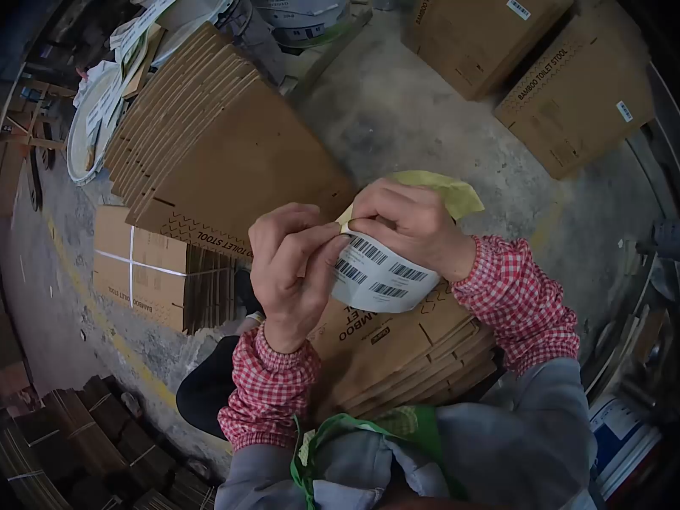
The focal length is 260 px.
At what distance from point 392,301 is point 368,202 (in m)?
0.125

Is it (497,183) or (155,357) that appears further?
(155,357)

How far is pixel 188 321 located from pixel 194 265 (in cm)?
16.1

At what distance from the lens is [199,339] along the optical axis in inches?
33.69

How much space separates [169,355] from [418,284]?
1093 millimetres

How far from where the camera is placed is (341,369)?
379 mm

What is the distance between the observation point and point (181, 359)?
878 millimetres

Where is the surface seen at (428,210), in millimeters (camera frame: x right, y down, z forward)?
(68, -34, 191)

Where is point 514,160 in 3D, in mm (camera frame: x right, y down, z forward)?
(572, -309, 672)

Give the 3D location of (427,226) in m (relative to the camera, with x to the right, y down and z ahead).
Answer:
(0.068, -0.022, 0.193)

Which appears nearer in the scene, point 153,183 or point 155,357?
point 153,183

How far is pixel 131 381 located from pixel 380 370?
142.5 centimetres

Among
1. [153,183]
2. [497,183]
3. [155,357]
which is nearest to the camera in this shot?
[153,183]

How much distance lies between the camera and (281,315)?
20.8 cm

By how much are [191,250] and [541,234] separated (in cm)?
105.7

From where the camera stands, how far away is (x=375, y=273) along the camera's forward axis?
244 millimetres

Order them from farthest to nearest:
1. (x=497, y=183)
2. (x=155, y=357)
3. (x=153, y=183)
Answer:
(x=155, y=357) → (x=497, y=183) → (x=153, y=183)

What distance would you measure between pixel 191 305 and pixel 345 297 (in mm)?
560

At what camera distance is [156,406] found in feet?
3.084

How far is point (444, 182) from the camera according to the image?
33.5cm

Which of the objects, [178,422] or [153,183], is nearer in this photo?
[153,183]

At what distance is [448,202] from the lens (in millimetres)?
395

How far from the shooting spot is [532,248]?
0.686 m
